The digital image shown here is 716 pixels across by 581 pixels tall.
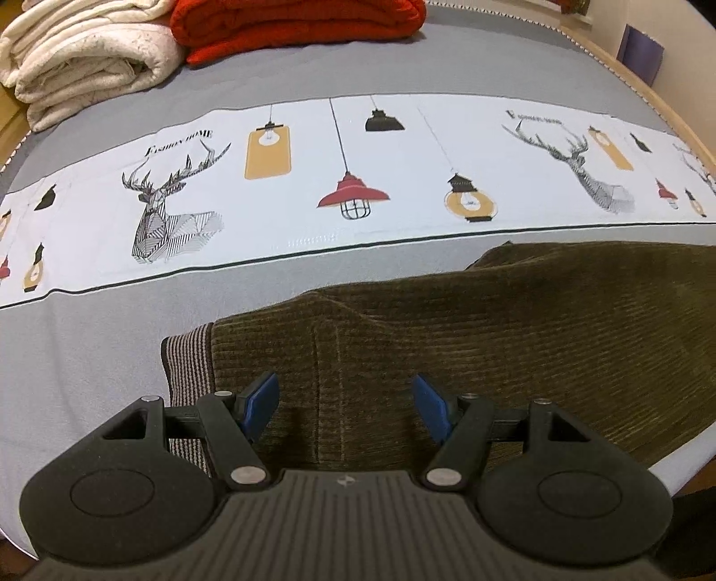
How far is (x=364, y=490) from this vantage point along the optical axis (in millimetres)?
57

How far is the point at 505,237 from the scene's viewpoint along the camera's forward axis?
32.8 centimetres

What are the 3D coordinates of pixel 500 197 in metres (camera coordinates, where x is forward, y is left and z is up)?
(0.358, -0.182, 0.122)

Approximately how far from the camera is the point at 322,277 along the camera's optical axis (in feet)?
1.011

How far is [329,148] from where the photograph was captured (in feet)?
1.315

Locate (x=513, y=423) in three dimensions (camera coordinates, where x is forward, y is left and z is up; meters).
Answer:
(0.089, -0.051, -0.039)

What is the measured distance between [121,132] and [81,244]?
0.940 feet

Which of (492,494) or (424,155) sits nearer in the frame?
(492,494)

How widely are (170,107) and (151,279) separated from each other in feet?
1.349

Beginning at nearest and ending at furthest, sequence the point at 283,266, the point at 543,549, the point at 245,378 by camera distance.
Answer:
1. the point at 543,549
2. the point at 245,378
3. the point at 283,266

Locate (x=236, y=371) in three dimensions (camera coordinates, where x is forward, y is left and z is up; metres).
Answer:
(0.213, 0.076, -0.049)

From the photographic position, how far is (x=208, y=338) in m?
0.218

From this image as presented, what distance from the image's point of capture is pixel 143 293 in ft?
0.994

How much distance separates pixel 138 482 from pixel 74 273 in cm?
41.3

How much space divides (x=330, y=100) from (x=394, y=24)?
350 millimetres

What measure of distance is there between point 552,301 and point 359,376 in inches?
6.36

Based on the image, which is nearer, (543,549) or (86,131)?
(543,549)

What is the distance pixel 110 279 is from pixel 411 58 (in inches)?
26.57

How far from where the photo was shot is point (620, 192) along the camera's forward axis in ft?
1.223

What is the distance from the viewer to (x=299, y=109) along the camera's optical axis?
45.2 centimetres

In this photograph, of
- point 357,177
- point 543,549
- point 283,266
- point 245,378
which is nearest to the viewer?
point 543,549

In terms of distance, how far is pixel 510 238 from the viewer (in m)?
0.327

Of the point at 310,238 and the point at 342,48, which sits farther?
the point at 342,48
